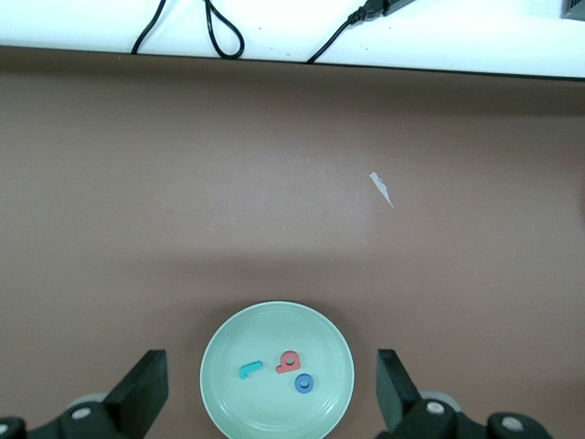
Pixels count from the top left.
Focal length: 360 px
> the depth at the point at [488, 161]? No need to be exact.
Approximately 49 cm
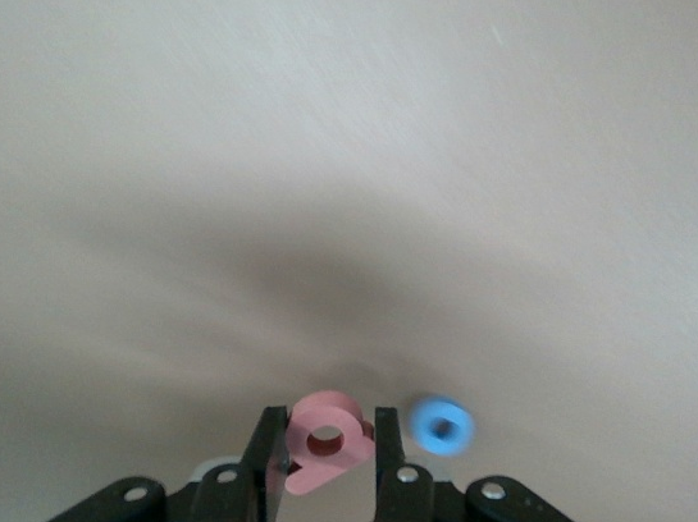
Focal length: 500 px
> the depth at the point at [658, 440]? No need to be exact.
Approximately 24 cm
